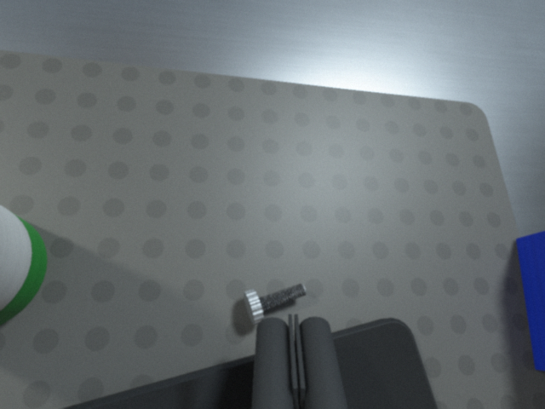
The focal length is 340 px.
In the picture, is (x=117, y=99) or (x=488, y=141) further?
(x=488, y=141)

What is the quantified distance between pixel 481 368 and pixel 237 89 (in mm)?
188

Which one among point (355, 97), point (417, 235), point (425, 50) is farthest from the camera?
point (425, 50)

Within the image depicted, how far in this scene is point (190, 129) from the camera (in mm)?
177

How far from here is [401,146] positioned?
201mm

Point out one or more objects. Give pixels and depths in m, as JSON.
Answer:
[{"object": "bolt", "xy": [270, 301], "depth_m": 0.147}]

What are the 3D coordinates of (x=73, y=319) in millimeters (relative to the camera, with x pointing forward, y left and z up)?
(138, 80, -46)

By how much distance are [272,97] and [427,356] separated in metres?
0.15

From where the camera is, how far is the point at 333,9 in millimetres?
227

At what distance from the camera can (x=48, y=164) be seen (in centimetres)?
15.6

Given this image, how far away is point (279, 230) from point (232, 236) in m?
0.02

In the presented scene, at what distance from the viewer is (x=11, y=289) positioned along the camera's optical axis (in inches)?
4.71

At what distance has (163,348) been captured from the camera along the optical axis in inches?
5.56

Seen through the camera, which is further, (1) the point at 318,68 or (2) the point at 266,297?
(1) the point at 318,68

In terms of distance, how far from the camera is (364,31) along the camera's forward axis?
0.743 ft

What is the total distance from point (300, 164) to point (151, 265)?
0.292 ft

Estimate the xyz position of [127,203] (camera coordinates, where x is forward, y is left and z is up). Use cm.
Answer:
(15.8, 6.7, 0.1)

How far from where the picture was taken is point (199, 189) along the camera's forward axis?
6.57 inches
